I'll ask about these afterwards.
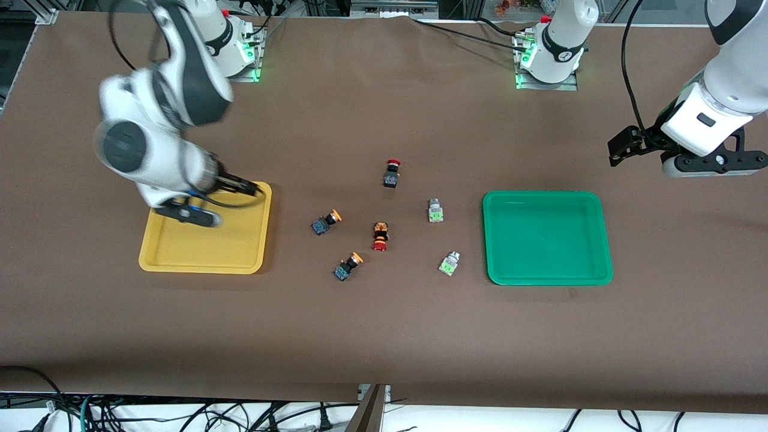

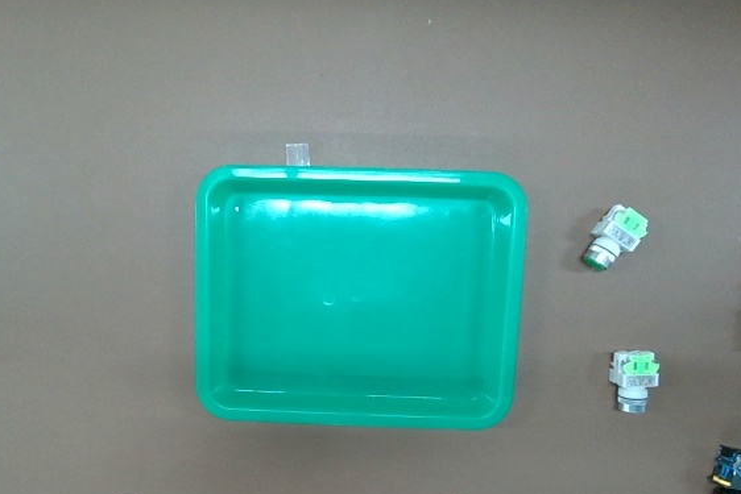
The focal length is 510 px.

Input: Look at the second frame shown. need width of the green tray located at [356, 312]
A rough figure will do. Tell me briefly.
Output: Around 33 cm across.
